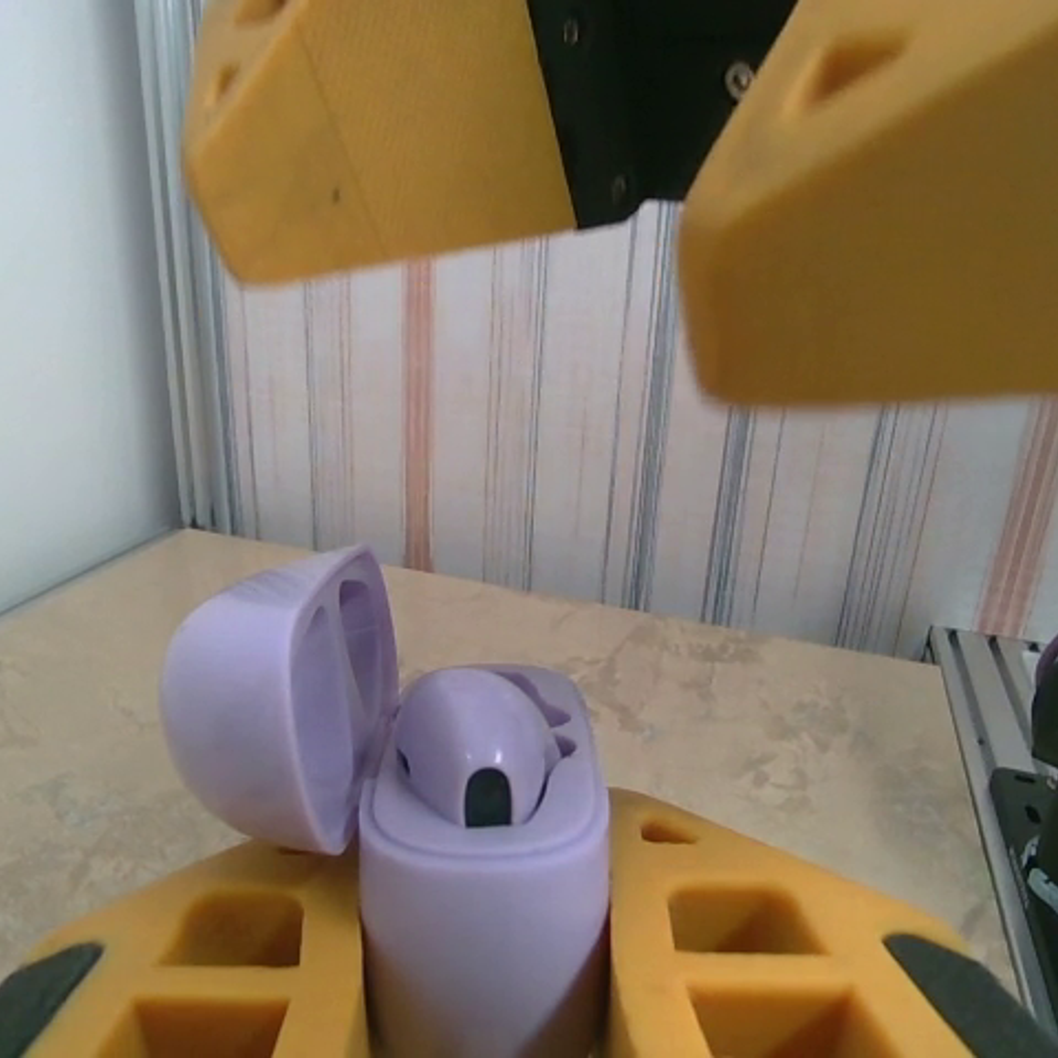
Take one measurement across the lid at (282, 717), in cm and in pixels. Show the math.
Physical size: about 2.4 cm
Edges: (264, 571), (299, 849)
Size in the image = sqrt((299 - 264)^2 + (849 - 571)^2) = 280 px
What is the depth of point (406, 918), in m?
0.063
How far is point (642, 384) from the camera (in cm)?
75.4
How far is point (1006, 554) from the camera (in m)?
0.693
